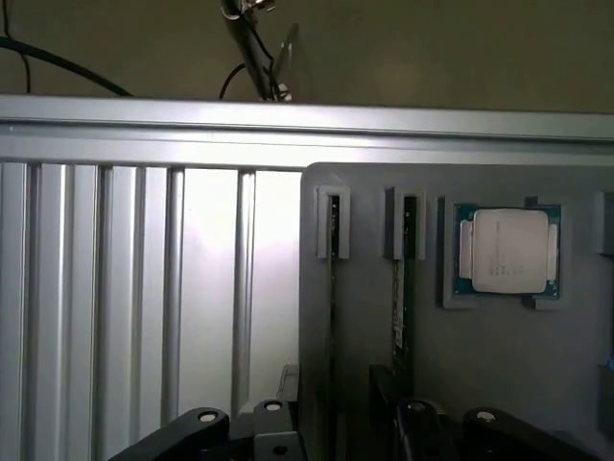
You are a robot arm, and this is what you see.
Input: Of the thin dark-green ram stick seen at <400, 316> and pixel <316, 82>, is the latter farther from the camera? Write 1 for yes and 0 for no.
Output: 1
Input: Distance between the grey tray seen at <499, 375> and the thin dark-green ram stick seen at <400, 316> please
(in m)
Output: 0.067 metres or so.
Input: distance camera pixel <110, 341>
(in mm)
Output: The camera is 214 millimetres from pixel <110, 341>.
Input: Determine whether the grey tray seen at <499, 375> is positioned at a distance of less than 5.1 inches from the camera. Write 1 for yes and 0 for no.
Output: 0
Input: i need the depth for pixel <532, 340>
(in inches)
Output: 7.9 inches from the camera.
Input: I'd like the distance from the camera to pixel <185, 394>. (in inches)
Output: The depth is 8.4 inches.
